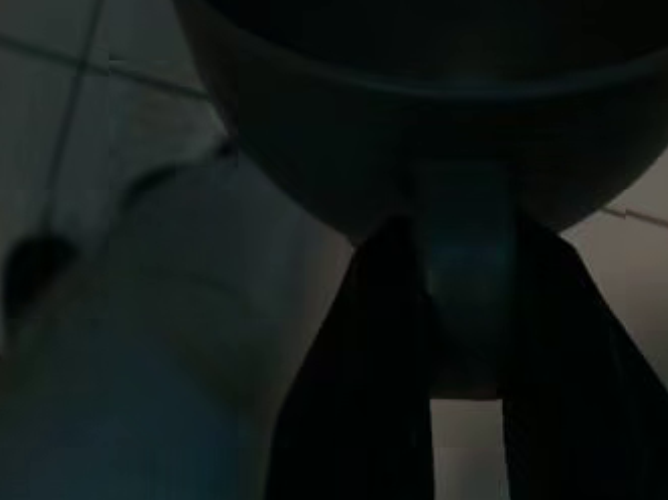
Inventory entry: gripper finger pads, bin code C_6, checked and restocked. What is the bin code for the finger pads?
The bin code for the finger pads is C_6.
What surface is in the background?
It is a pale surface with thin dark lines, like tiles.
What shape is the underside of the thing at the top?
Rounded, like a bowl
Camera-to-dark rounded cup at pixel (467, 9) range in millimetres?
163
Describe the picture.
In a dim, blurry view, two black gripper fingers hold the handle of a dark, rounded cup, with pale tile-like surfaces and a blurry bluish-grey shape behind.
